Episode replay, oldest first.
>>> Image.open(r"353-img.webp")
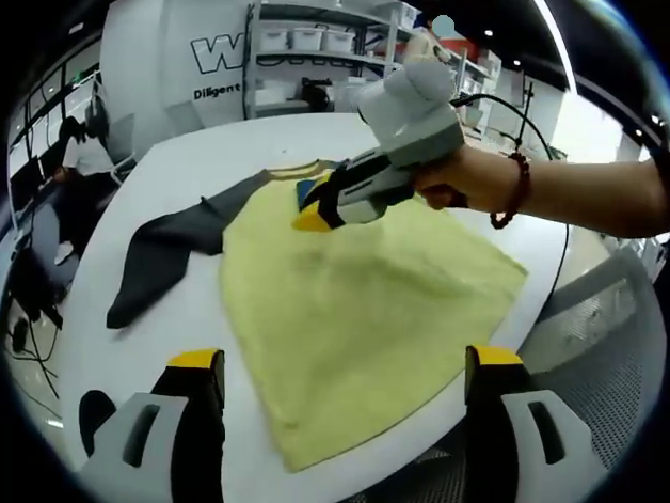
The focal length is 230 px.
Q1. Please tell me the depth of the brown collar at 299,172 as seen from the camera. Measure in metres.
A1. 0.417

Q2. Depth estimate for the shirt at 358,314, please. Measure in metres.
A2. 0.205

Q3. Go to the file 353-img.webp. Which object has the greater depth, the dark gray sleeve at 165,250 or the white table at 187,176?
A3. white table

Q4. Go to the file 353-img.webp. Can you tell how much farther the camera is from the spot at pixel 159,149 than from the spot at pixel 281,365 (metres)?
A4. 0.473

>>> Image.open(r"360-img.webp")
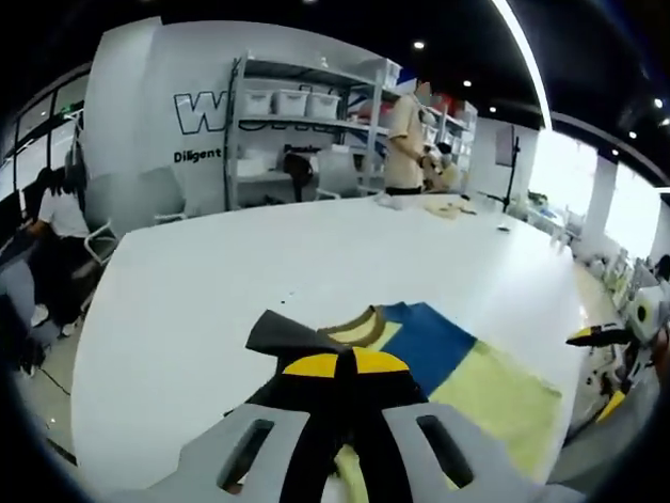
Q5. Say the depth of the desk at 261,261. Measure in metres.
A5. 0.552

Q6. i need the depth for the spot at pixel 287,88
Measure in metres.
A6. 2.062

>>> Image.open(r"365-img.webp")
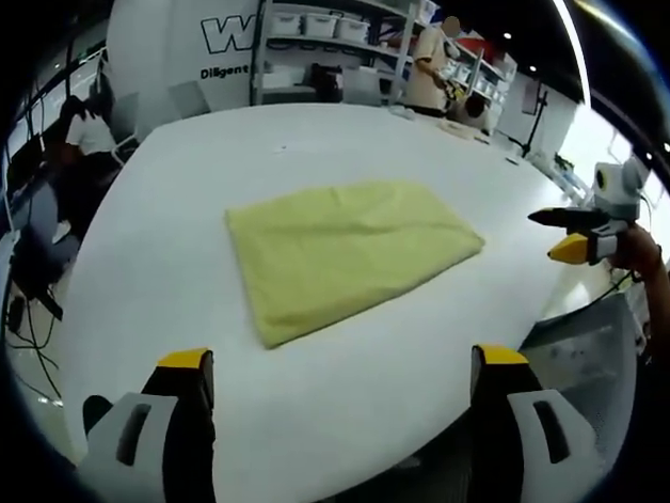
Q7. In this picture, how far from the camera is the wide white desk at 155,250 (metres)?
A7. 0.247

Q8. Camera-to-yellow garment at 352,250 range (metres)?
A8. 0.292

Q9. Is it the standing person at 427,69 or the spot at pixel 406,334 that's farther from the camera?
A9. standing person at 427,69

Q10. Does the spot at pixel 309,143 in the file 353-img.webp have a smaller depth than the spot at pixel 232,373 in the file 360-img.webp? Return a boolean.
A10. false

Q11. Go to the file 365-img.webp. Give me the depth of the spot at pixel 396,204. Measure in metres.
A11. 0.373

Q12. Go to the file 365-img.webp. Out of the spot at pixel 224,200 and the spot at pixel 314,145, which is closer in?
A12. spot at pixel 224,200

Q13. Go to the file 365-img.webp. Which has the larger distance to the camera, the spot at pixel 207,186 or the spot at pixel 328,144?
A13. spot at pixel 328,144

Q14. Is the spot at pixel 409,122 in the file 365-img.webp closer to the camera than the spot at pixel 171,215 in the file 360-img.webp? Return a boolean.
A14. true

